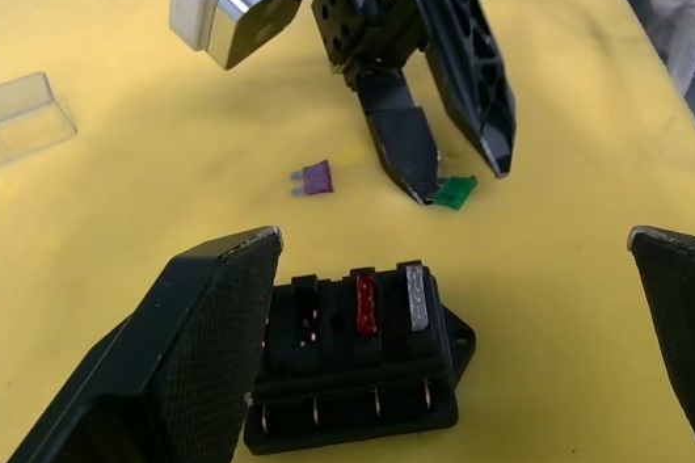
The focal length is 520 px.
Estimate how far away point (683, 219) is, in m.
0.200
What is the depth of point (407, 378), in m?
0.143
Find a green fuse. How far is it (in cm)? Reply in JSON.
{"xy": [456, 189], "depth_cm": 21.8}
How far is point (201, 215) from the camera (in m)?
0.231
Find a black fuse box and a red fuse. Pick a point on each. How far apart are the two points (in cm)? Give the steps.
Black fuse box: pixel (363, 354), depth ≈ 13.9 cm
Red fuse: pixel (367, 327), depth ≈ 14.3 cm
Gap across the image ≈ 0.6 cm
Depth gap = 14.3 - 13.9 = 0.4 cm
Total distance = sqrt(gap across the image^2 + depth gap^2) = sqrt(0.6^2 + 0.4^2) = 0.7 cm
